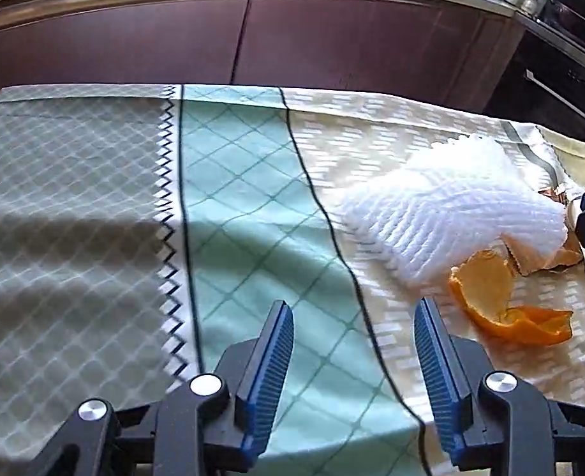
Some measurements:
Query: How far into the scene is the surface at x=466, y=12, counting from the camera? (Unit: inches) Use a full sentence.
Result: Relative to the camera, the surface at x=466, y=12 sits at a depth of 41.1 in.
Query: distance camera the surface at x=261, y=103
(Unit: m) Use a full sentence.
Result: The distance from the camera to the surface at x=261, y=103 is 0.300 m.
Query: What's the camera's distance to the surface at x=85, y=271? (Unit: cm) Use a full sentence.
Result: Looking through the camera, the surface at x=85, y=271 is about 17.1 cm away.
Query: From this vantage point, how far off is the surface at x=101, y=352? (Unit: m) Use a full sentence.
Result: The z-distance from the camera to the surface at x=101, y=352 is 0.149 m.
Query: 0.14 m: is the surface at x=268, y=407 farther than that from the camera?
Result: no
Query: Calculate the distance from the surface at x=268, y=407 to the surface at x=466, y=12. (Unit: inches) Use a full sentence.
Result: The surface at x=268, y=407 and the surface at x=466, y=12 sit about 53.3 in from each other.
